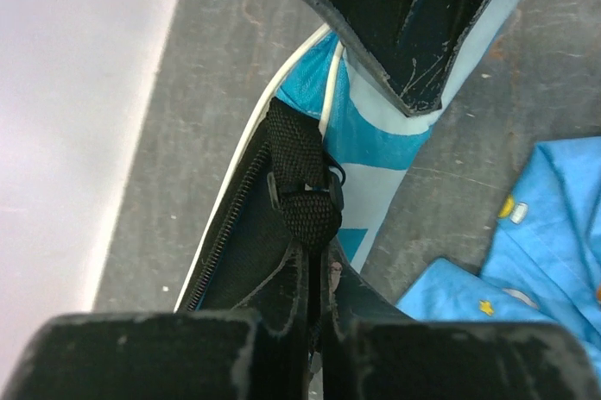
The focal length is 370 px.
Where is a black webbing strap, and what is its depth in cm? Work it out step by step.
Pixel: (301, 181)
Edges: (290, 107), (316, 250)
Span in the image = sqrt((316 - 290)**2 + (250 - 107)**2) = 145 px
Real span ~ 4.6 cm
Distance from the camera = focal length * real span / span in the image = 370 * 4.6 / 145 = 11.7 cm
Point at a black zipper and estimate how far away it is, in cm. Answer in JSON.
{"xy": [258, 162], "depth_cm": 12.1}
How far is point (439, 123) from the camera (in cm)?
32.0
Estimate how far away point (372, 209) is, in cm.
16.1
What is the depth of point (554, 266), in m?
0.26
